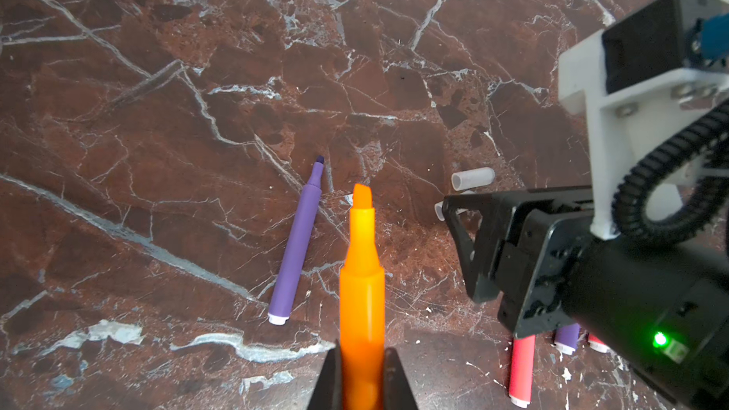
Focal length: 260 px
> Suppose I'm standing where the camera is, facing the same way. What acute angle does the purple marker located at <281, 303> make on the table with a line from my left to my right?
around 76 degrees
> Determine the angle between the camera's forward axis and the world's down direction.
around 16 degrees
